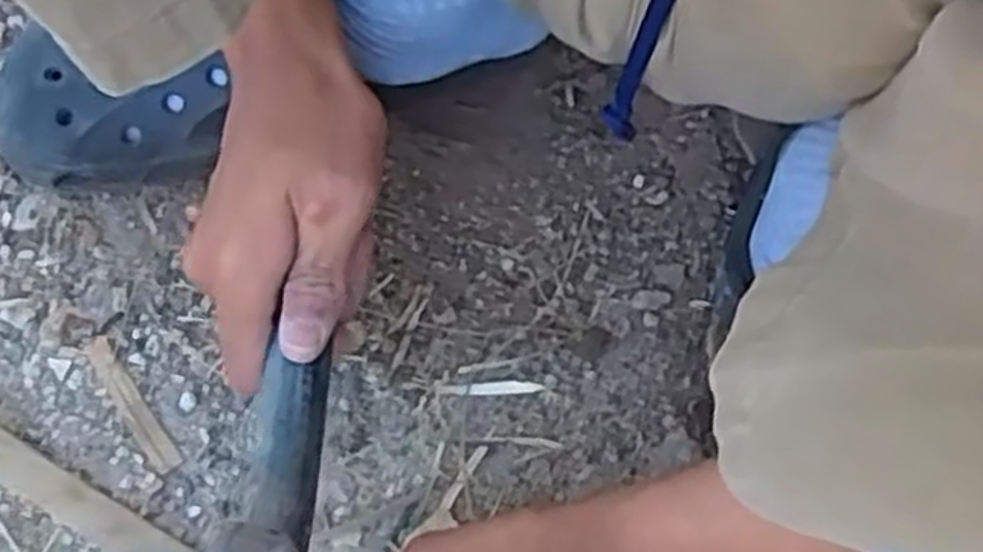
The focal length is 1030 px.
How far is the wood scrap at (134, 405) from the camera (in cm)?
47.8
